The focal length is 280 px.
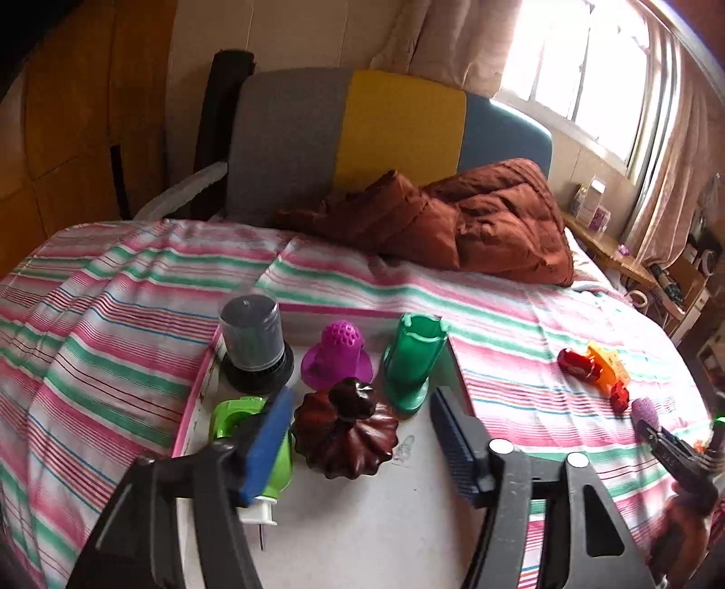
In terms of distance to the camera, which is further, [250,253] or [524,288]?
[524,288]

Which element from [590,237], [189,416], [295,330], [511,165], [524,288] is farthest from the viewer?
[590,237]

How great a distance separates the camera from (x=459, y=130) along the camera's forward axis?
2.300 feet

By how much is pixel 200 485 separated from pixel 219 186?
1026 mm

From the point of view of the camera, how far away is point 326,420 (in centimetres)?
14.9

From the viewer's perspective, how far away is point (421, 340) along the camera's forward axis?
0.18 metres

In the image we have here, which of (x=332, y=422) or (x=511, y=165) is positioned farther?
(x=511, y=165)

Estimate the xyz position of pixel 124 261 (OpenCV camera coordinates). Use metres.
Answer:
(-0.341, -0.080, 0.290)

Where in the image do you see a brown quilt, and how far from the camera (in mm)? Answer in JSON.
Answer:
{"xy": [454, 217], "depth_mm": 370}

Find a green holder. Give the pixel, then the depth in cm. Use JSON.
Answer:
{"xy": [412, 358], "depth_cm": 19.4}

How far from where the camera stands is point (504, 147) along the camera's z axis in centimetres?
71.4

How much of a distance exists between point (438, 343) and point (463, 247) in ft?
0.74

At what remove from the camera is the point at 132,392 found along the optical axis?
0.17m

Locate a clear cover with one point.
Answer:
[251, 345]

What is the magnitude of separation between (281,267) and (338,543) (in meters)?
0.28

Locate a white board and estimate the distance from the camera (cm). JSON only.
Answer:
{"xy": [389, 507], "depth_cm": 14.5}

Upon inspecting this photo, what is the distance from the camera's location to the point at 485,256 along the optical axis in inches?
14.09

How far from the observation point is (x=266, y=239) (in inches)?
14.18

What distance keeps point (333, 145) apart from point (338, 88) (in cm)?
20.6

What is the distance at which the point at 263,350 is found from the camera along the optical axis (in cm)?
17.9

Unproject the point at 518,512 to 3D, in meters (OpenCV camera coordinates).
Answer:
(0.036, 0.044, 0.044)
